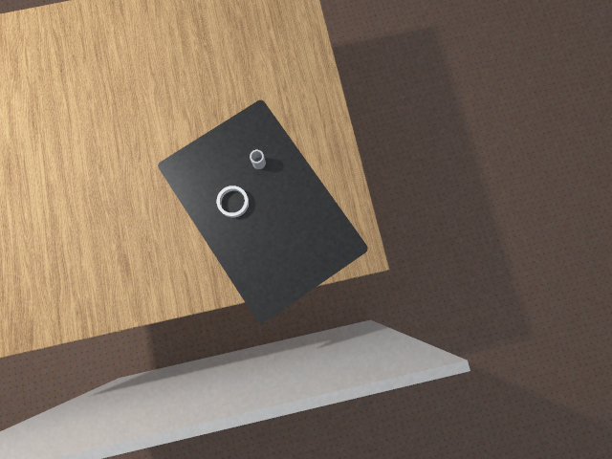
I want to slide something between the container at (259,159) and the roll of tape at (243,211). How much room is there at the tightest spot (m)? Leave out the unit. 0.082
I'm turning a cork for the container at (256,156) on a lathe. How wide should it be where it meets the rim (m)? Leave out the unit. 0.033
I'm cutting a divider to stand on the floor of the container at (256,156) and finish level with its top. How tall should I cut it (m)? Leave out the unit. 0.055
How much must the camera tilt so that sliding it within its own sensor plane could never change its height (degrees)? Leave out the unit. 9
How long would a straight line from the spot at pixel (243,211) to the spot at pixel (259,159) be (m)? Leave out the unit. 0.178
